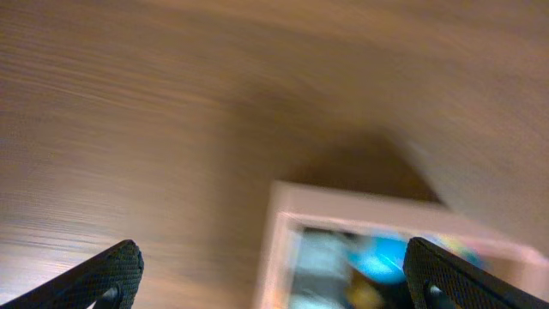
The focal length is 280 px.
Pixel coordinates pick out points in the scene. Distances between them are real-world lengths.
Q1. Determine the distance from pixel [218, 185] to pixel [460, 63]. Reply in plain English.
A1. Approximately 0.279 m.

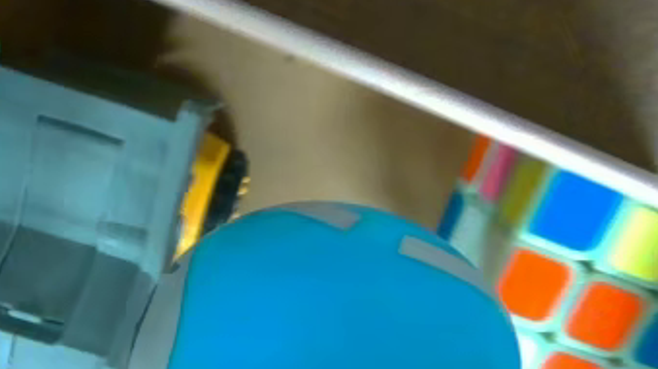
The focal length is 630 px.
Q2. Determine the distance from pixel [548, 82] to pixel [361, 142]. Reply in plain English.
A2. Approximately 0.057 m.

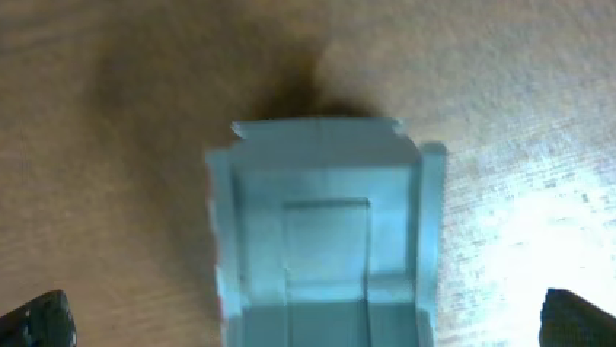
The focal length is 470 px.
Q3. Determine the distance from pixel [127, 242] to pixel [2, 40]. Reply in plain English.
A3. Approximately 0.078 m.

